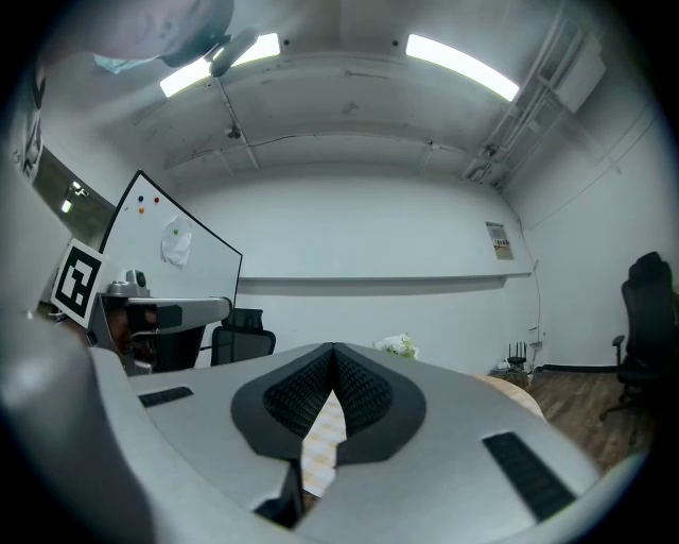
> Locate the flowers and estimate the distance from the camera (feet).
<399, 345>, 1.6 feet
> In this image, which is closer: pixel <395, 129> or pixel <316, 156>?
pixel <395, 129>
